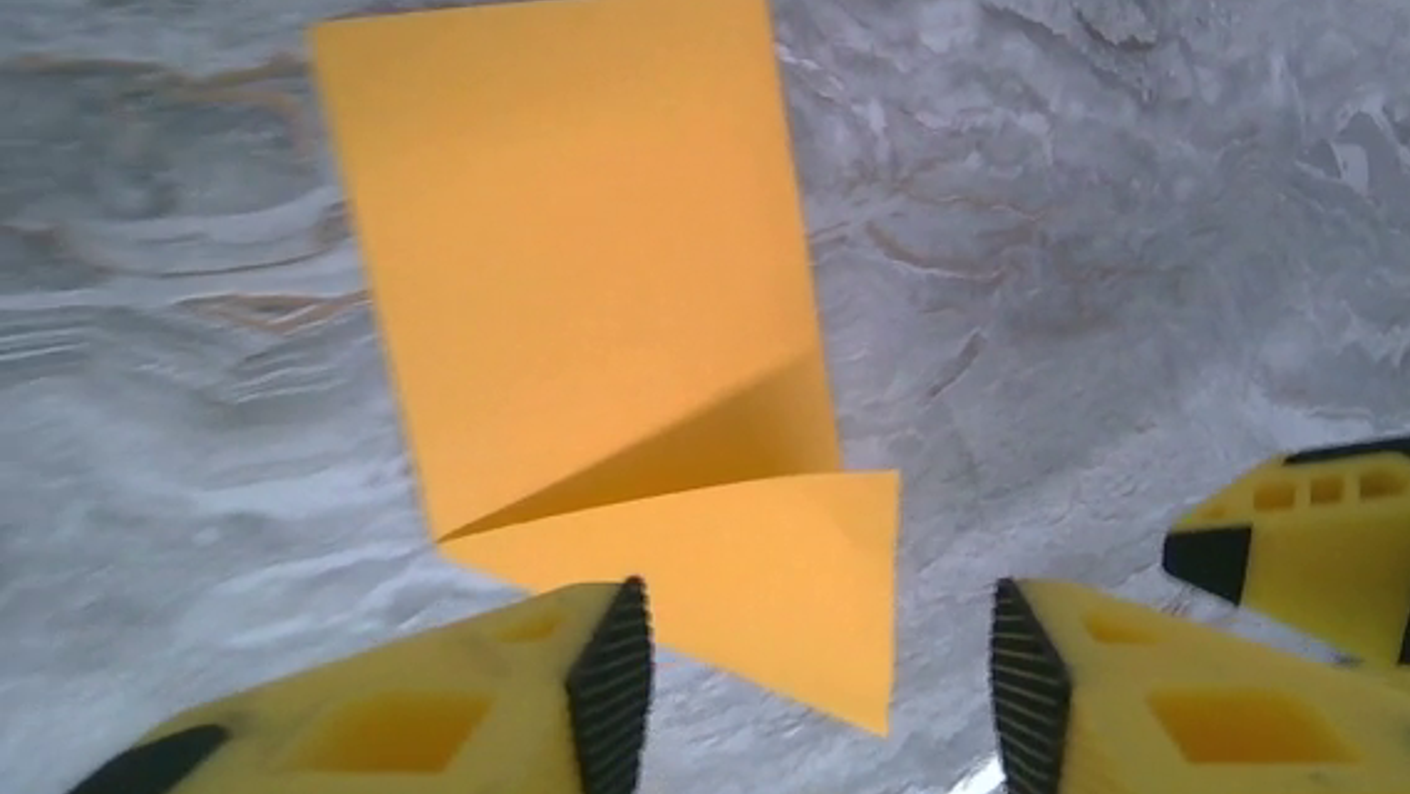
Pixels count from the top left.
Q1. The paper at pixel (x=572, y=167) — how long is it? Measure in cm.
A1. I'd say 14.7 cm.

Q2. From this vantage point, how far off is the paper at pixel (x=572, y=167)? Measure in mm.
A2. Around 200 mm.

